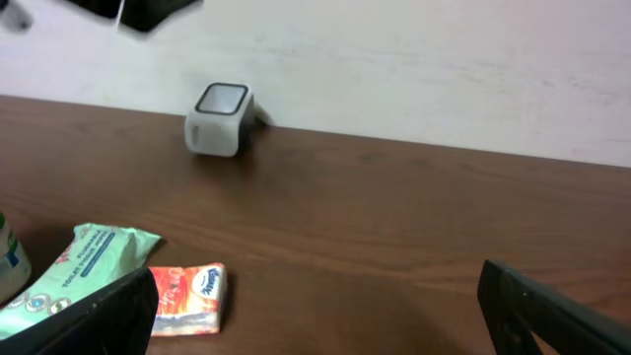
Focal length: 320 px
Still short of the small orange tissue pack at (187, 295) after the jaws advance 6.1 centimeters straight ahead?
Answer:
yes
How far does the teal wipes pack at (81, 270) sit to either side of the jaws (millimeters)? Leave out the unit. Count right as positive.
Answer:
-194
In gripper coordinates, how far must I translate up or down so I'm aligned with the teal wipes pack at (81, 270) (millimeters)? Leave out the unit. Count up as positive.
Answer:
-111
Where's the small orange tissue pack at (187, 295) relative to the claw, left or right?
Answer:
left
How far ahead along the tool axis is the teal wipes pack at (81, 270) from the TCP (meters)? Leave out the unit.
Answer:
0.135
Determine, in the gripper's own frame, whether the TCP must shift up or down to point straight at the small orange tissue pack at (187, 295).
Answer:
down
